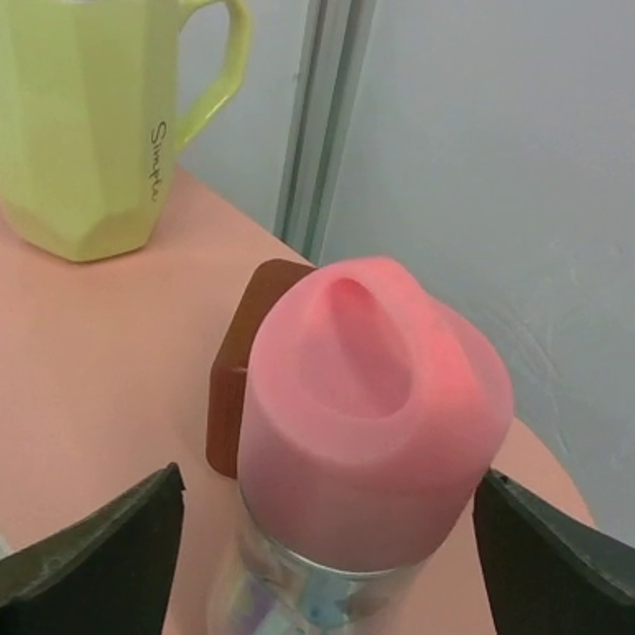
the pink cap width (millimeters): 39
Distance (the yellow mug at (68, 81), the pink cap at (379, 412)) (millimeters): 188
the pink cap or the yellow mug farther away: yellow mug
